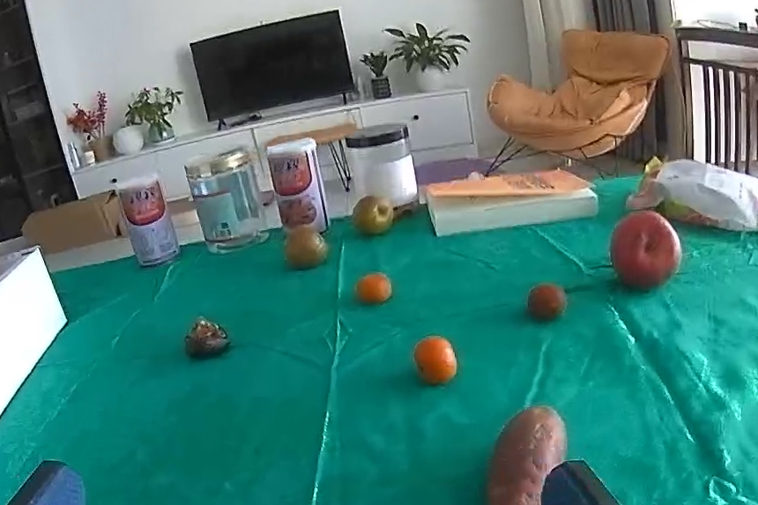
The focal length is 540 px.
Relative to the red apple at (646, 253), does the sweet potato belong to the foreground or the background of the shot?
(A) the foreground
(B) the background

A

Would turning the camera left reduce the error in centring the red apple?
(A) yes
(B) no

B

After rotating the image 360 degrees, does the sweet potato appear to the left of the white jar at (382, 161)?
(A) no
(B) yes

A

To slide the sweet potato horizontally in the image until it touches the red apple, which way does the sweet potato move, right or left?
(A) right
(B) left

A

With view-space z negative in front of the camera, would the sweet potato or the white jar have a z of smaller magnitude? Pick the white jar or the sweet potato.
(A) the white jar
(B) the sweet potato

B

